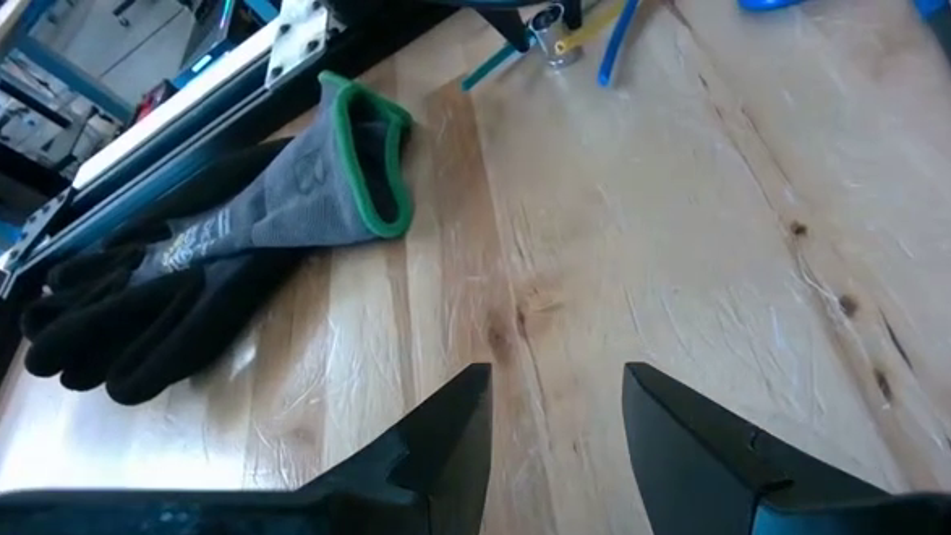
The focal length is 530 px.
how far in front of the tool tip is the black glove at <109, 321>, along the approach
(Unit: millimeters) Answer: ~146 mm.
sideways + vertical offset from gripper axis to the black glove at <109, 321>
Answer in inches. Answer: 8.6 in to the left, 1.8 in down.
